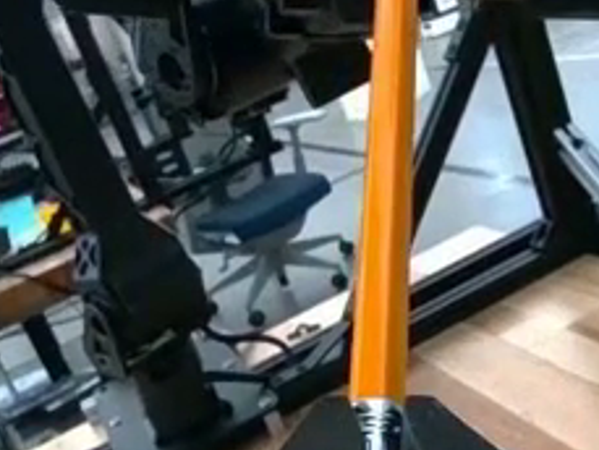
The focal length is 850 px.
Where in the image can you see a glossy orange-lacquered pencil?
[385,132]

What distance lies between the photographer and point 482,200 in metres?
3.429

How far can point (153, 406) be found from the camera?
627mm

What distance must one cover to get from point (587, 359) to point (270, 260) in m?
2.640

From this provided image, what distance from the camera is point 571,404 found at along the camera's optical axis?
1.706 feet

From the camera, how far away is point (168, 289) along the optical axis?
0.601m

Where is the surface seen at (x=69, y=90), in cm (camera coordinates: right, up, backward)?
(-15.2, 8.8, -57.4)

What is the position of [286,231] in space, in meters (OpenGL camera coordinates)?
(-0.044, -0.028, -3.090)

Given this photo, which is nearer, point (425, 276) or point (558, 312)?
point (558, 312)

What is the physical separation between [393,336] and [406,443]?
20mm

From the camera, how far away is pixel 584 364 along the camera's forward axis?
21.94 inches

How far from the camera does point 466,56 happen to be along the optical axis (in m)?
0.667

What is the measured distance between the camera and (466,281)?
71.6 centimetres

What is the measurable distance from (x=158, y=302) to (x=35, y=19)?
20.1 centimetres

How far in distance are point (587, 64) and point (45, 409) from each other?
12.386ft

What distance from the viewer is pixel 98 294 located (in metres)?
0.593

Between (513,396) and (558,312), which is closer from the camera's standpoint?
(513,396)
